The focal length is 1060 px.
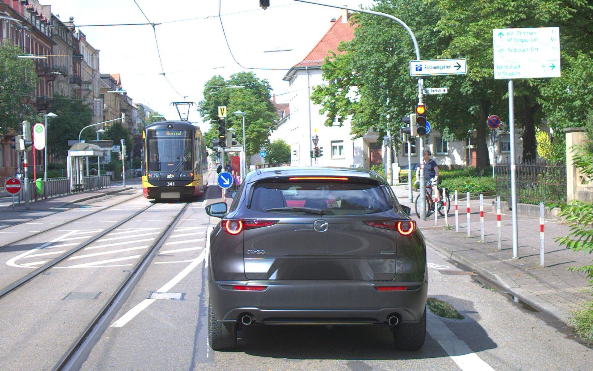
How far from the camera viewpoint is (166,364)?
8144 millimetres

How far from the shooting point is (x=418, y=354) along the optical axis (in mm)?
8151

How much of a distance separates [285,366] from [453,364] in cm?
135

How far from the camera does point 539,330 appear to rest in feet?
34.5

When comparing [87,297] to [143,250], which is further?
[143,250]

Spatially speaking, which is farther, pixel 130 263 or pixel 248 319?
pixel 130 263

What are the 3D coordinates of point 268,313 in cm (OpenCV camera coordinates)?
(-20, 100, 810)

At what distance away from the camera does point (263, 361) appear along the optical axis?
8.34 m

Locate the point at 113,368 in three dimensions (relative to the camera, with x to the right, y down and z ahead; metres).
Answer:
(-1.36, 1.39, 7.93)

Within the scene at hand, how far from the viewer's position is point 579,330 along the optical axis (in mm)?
10088

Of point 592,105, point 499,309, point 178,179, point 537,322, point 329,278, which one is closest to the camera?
point 329,278

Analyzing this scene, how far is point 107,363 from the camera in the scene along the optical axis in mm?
8157

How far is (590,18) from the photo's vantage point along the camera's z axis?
34829mm

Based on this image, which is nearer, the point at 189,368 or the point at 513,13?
the point at 189,368

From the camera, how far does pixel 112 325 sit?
10362 mm

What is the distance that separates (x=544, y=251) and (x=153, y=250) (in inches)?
272

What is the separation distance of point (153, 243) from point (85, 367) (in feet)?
42.2

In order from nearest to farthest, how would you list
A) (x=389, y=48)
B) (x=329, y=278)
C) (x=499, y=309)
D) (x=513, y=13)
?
(x=329, y=278) < (x=499, y=309) < (x=513, y=13) < (x=389, y=48)

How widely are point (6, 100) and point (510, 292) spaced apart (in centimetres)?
6096

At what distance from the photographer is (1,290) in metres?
13.3

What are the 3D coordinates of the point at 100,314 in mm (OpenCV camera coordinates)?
(-2015, 1363, 10973)

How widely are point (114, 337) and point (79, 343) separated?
0.38 meters

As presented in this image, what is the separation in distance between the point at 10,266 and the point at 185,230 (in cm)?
848
